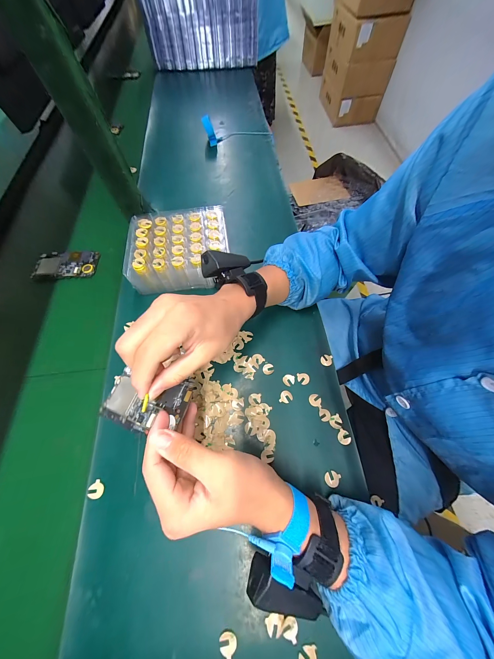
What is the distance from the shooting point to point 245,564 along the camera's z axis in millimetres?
250

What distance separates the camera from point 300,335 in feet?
1.20

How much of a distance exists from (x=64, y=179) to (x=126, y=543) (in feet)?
3.22

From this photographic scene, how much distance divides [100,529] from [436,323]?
46.4cm

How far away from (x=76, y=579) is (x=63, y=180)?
3.232ft

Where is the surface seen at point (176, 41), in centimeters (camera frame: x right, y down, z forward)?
(-24.3, -98.6, 74.9)

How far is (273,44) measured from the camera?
4.787ft

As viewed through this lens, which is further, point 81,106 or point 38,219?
point 38,219

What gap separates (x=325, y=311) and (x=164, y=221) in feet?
1.29

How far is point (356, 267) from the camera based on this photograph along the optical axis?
0.33m

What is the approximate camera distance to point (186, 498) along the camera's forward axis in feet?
0.59

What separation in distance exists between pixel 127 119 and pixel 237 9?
1.947ft

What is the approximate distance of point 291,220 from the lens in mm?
521

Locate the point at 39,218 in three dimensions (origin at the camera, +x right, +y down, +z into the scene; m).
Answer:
(-0.729, -0.390, 0.767)

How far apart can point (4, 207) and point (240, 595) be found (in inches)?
43.85

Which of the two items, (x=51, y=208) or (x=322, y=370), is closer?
(x=322, y=370)

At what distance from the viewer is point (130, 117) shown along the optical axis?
100.2 centimetres

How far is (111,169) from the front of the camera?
36.5 cm

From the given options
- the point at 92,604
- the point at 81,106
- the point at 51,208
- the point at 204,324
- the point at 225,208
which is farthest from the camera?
the point at 51,208

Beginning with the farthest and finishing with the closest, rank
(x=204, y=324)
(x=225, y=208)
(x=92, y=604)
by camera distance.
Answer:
(x=225, y=208)
(x=92, y=604)
(x=204, y=324)

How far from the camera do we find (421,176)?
0.22 m

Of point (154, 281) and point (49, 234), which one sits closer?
point (154, 281)

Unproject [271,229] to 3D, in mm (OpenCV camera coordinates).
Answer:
(55, -225, 493)
